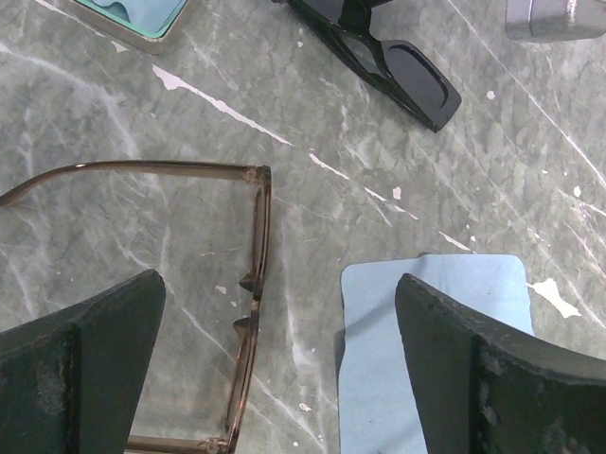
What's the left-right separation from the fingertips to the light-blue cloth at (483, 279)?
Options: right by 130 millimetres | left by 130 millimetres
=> right by 130 millimetres
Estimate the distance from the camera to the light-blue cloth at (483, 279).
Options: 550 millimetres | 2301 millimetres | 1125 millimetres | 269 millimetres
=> 269 millimetres
